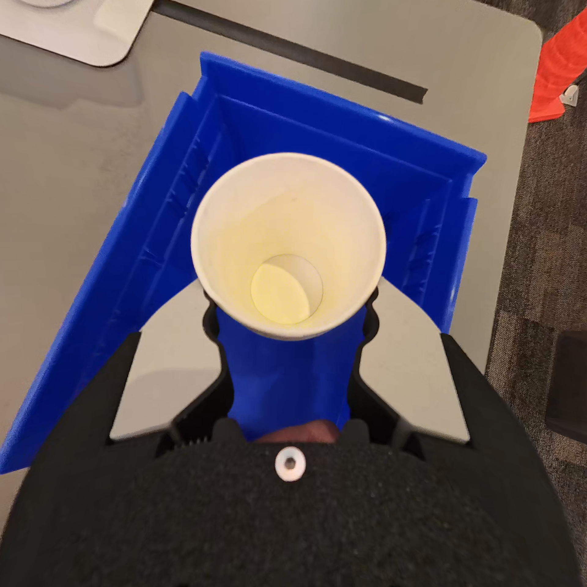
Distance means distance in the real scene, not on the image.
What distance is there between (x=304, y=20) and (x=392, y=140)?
257 mm

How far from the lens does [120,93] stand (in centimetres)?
27.1

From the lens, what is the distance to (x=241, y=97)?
18.9 cm

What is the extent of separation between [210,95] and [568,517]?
1702 millimetres

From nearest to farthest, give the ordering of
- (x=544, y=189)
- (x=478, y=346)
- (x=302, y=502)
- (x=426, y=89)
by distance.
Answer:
1. (x=302, y=502)
2. (x=478, y=346)
3. (x=426, y=89)
4. (x=544, y=189)

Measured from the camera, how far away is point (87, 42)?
0.890 ft

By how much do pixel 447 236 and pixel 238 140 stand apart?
19.9 cm

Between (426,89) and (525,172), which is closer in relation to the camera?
(426,89)

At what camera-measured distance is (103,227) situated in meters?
0.248

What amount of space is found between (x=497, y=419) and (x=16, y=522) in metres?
0.103

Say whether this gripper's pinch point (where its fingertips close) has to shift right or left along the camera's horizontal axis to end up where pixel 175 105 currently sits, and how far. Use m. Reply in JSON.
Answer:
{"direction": "left", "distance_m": 0.077}

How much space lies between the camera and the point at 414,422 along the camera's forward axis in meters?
0.061

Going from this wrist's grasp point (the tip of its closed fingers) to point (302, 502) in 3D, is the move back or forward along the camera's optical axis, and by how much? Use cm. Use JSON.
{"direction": "back", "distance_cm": 9.9}

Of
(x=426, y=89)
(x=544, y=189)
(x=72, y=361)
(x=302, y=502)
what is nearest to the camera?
(x=302, y=502)

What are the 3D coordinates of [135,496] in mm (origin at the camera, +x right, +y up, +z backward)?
(-29, -37, -45)

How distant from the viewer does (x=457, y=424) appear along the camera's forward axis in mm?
60

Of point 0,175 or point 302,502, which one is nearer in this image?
point 302,502

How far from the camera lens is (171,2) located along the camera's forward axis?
292mm

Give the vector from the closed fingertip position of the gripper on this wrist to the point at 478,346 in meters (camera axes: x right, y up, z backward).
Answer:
(0.194, -0.065, -0.115)

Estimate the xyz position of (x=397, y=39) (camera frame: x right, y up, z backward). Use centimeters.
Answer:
(13.0, 31.7, -30.8)

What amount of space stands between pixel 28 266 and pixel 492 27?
2.011 ft

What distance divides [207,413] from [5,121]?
396mm

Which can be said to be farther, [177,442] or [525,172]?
[525,172]

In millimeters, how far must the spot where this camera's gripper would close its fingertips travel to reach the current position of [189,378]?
86

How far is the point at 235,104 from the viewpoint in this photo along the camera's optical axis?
0.641 feet

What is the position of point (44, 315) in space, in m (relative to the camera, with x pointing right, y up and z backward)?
(-0.235, -0.021, -0.232)

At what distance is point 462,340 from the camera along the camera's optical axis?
0.848 ft
